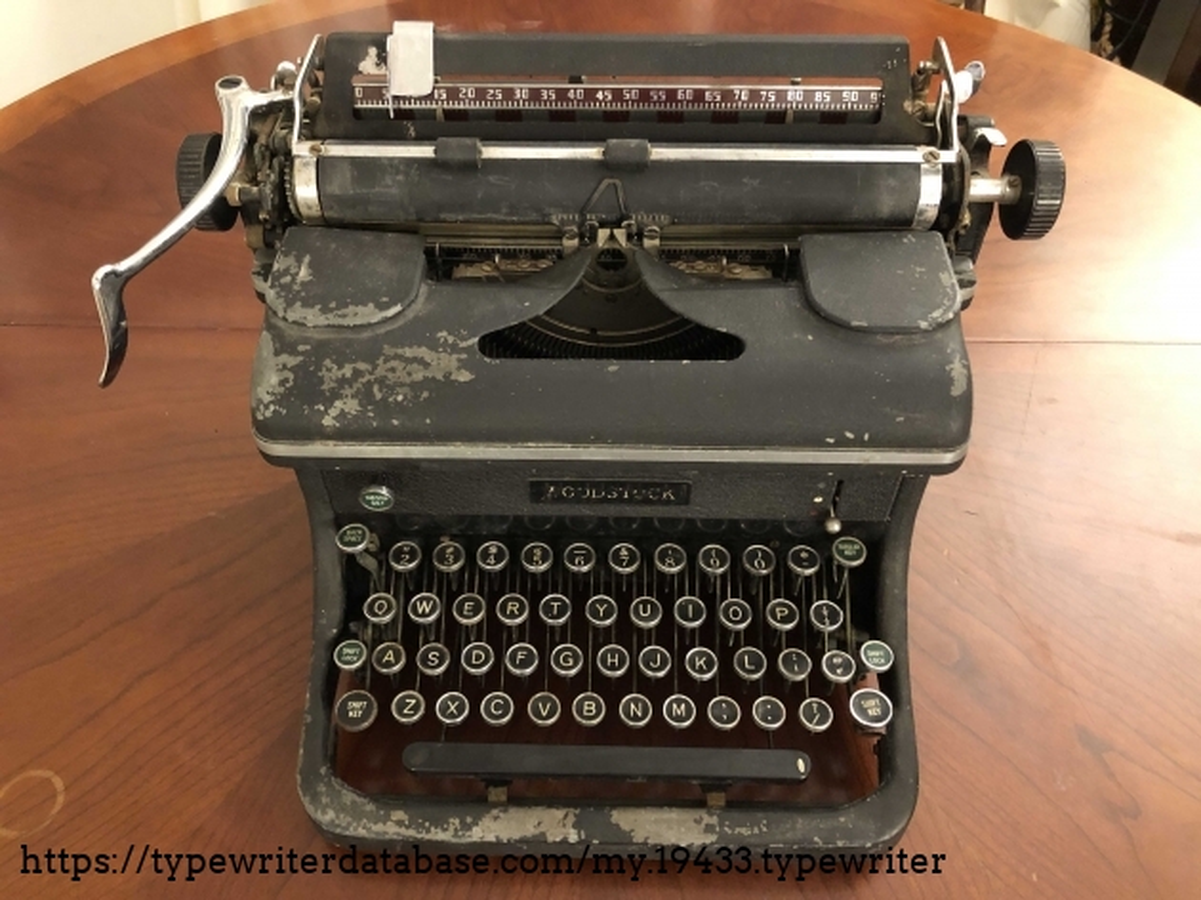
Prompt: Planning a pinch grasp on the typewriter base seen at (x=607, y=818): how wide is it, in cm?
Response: 25.7 cm

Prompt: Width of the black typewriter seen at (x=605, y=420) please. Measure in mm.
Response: 373 mm

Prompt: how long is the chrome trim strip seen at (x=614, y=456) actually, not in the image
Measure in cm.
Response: 28.0 cm

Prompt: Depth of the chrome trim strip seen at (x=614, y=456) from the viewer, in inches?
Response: 26.1 in

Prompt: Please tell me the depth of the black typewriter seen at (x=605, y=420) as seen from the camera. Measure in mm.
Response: 660 mm

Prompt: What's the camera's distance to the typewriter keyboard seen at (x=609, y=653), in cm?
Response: 71.4 cm

